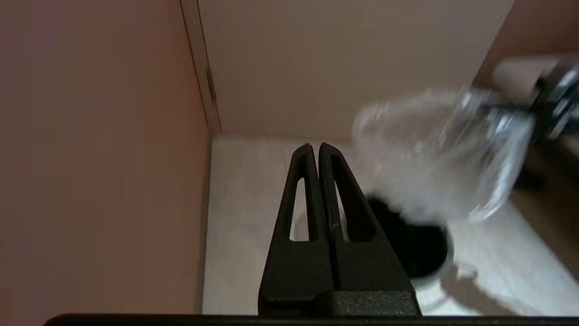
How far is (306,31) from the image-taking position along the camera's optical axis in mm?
1052

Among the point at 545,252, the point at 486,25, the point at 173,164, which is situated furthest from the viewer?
the point at 486,25

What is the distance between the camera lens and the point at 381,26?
1.049m

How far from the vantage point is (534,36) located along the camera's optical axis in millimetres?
1242

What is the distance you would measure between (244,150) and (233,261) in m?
0.497

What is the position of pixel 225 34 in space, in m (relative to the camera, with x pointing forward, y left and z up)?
(1.050, 0.215, 0.471)

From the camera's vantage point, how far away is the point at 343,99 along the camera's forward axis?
1.228m

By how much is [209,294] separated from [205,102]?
0.743m

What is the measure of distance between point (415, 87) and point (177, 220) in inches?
41.14

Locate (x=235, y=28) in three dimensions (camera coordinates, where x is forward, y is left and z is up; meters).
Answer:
(1.039, 0.177, 0.487)

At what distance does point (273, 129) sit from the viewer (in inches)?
51.47

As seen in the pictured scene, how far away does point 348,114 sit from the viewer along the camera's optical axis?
126.6cm

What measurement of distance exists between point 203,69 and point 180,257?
2.416 ft

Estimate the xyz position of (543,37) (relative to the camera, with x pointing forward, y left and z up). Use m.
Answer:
(1.243, -1.093, 0.551)

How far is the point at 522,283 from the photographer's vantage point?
861 mm

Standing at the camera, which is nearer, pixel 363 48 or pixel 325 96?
pixel 363 48

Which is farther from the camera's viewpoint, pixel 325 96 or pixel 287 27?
pixel 325 96

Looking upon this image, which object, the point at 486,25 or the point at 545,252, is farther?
the point at 486,25

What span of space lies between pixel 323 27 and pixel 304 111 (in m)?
0.336

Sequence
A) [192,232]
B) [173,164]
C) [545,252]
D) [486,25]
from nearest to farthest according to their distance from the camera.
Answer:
[173,164]
[192,232]
[545,252]
[486,25]

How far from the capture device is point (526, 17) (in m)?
1.195

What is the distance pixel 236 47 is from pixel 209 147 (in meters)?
0.415

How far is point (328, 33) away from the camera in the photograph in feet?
3.475
